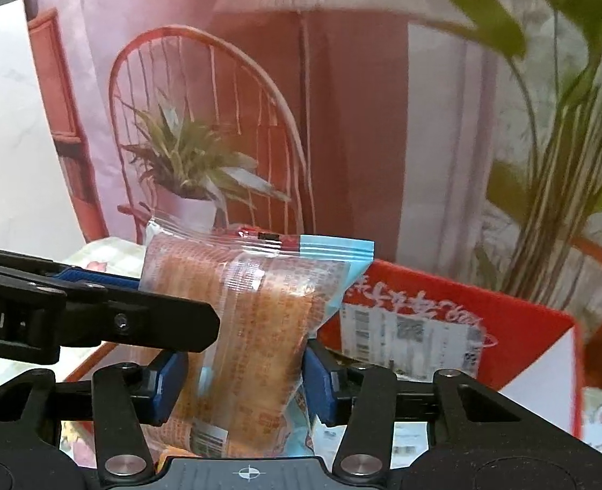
The distance from the camera to the box located at (527, 324) is 10.6 inches.
Depth comparison of point (276, 7) and point (208, 262): the farther is point (276, 7).
Point (317, 230) sits deeper in the scene than point (560, 413), by 12.4 inches.
